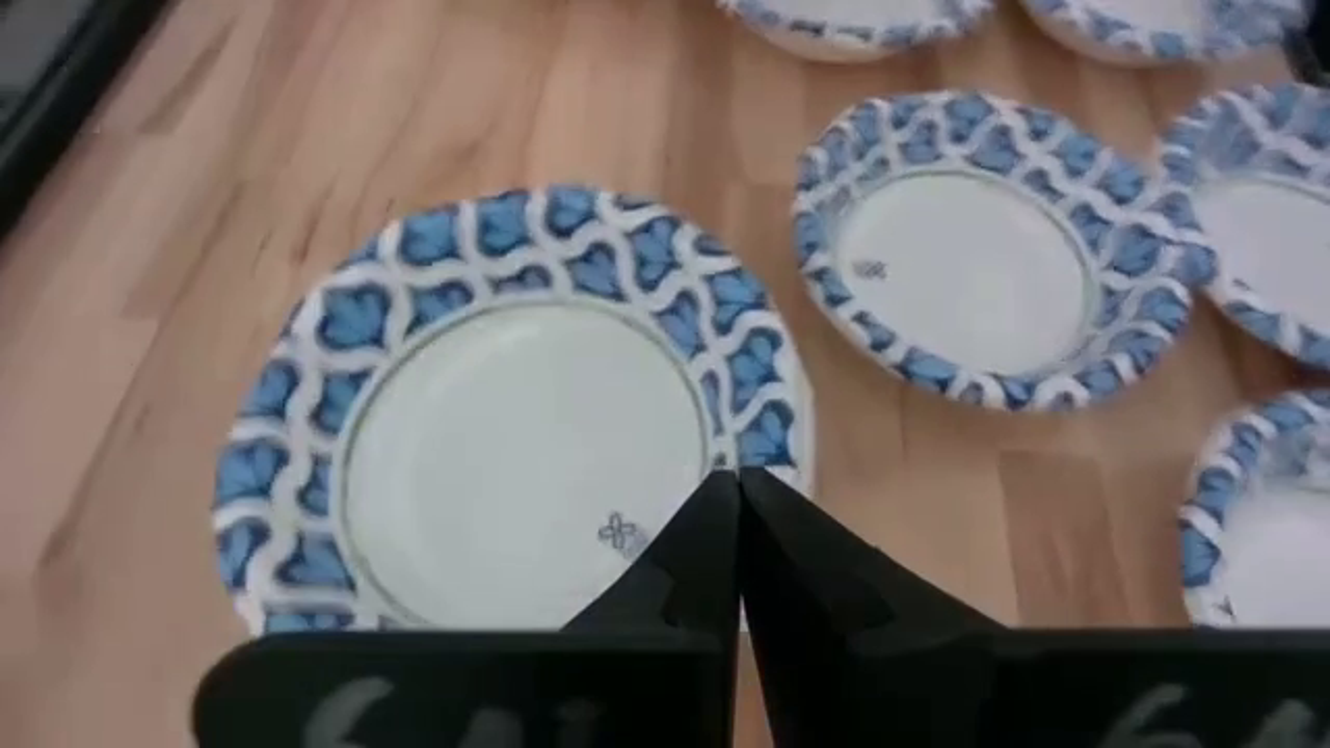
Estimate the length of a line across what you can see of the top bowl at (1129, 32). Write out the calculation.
Physical size ~ 13.1 cm
Edges: (1050, 33), (1285, 33)
Size in the image = 1285 - 1050 = 235 px
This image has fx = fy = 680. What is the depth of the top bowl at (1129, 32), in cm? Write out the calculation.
Depth = focal length * physical size / size in the image = 680 * 13.1 / 235 = 37.9 cm
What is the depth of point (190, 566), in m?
0.27
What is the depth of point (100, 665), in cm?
24.8
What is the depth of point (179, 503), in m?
0.28
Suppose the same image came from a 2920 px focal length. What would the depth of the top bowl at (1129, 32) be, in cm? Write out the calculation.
Depth = focal length * physical size / size in the image = 2920 * 13.1 / 235 = 162.8 cm
